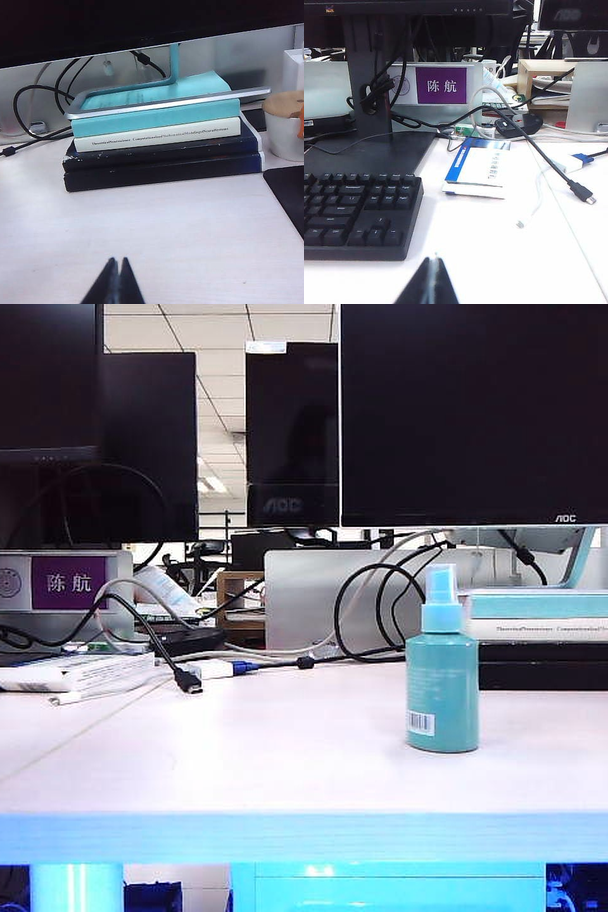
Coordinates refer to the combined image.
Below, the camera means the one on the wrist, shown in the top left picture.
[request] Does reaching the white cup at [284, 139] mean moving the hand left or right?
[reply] right
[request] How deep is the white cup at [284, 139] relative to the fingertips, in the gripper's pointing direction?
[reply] about 30.3 centimeters
